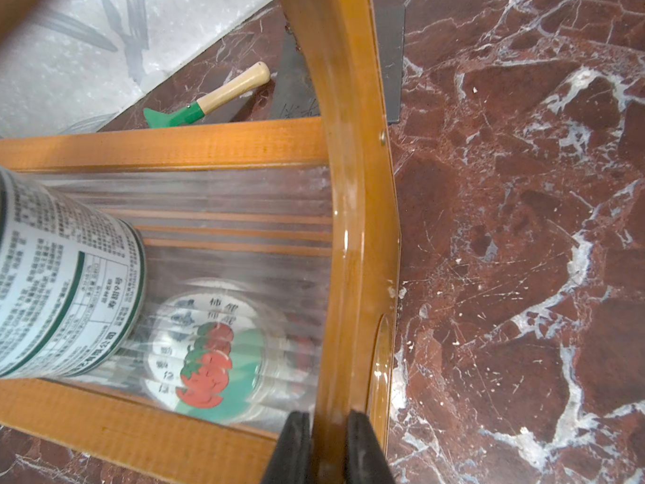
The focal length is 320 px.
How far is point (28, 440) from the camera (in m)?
0.324
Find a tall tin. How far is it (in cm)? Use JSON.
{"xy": [14, 272], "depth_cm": 9.9}
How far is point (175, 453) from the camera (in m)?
0.113
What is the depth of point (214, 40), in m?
0.440
